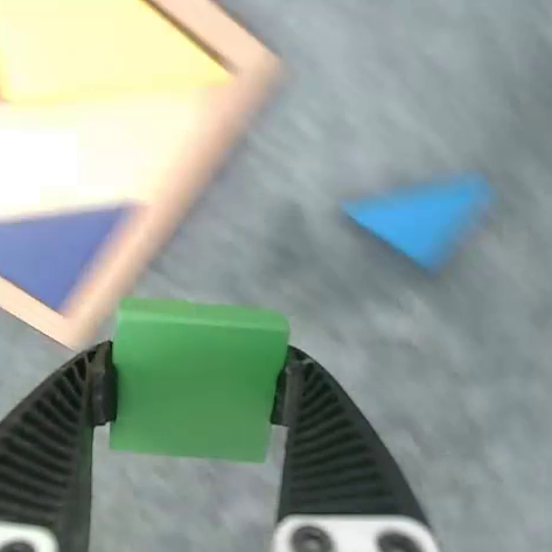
If a portrait-mode effect kept the foreground crisp and blurred the background, which of the blue triangle or the green square would end up sharper?
the green square
Using column numbers that increase to the right, is the column of the green square the smaller number compared with the blue triangle?
yes
From the camera's view, is the claim 'the green square is not right of the blue triangle' mistaken?
no
